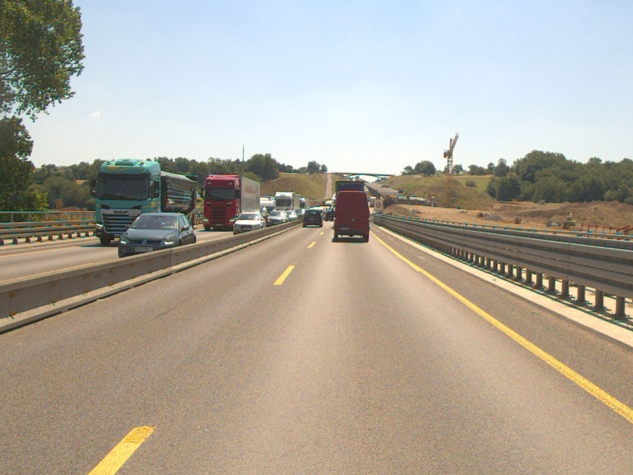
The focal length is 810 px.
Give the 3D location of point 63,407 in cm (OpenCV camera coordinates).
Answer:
(-197, 127, 653)

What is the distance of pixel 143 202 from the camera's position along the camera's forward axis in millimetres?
36287

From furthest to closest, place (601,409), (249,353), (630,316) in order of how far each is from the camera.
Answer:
1. (630,316)
2. (249,353)
3. (601,409)

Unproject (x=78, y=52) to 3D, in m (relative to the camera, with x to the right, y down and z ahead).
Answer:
(-17.38, -12.84, 60.18)

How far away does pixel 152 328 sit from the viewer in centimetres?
1087

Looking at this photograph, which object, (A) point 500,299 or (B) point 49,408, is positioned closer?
(B) point 49,408

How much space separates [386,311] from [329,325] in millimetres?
1886

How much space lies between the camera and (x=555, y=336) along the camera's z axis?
410 inches

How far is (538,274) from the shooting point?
16868 millimetres

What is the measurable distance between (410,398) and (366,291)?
31.3ft

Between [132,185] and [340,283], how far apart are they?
73.7 feet

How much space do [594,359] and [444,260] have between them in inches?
713

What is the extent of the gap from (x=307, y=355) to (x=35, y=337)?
3468mm

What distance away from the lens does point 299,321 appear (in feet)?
38.2

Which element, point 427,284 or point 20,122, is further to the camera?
point 20,122

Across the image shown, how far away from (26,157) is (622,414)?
62.6 meters

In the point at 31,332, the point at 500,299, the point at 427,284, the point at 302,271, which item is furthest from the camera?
the point at 302,271

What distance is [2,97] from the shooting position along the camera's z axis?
189 ft

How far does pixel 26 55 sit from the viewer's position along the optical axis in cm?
5836

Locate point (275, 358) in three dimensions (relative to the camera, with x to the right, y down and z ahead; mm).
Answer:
(-425, 1215, 8621)

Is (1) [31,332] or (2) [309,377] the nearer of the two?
(2) [309,377]

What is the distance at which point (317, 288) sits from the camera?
16.8m

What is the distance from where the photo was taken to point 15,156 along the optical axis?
2156 inches
